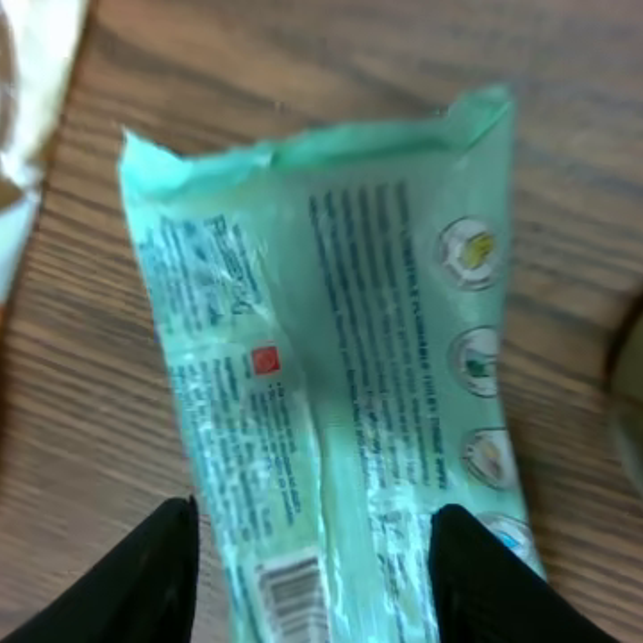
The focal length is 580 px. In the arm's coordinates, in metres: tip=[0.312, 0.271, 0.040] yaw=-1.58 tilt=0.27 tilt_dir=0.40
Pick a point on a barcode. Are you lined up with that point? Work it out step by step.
Barcode: at (295, 590)
Going straight down, the gripper lands at: (332, 470)
Gap right in the image ≈ -0.008 m
Gap up in the image ≈ -0.029 m
Image right, in the arm's axes = (cos(yaw), sin(yaw)) = (cos(-1.58), sin(-1.58)) = (-0.009, -1.000)
Image up, in the arm's axes = (-sin(yaw), cos(yaw)) = (1.000, -0.009)
Move = gap right · image right + gap up · image up = -0.008 · (-0.009, -1.000) + (-0.029) · (1.000, -0.009) = (-0.029, 0.008) m
New position = tip + move = (0.312, 0.271) + (-0.029, 0.008) = (0.283, 0.279) m
Distance to move = √((-0.029)² + 0.008²) = 0.030 m
Lined up (within 0.02 m)? 0.030 ≥ 0.02, so no
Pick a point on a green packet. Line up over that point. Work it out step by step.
Green packet: at (343, 358)
Going straight down, the gripper lands at: (332, 470)
Gap right in the image ≈ 0.002 m
Gap up in the image ≈ 0.023 m
Image right, in the arm's axes = (cos(yaw), sin(yaw)) = (cos(-1.58), sin(-1.58)) = (-0.009, -1.000)
Image up, in the arm's axes = (-sin(yaw), cos(yaw)) = (1.000, -0.009)
Move = gap right · image right + gap up · image up = 0.002 · (-0.009, -1.000) + 0.023 · (1.000, -0.009) = (0.023, -0.002) m
New position = tip + move = (0.312, 0.271) + (0.023, -0.002) = (0.335, 0.269) m
Distance to move = √(0.023² + (-0.002)²) = 0.023 m
Lined up before the move (within 0.02 m)? 0.023 ≥ 0.02, so no
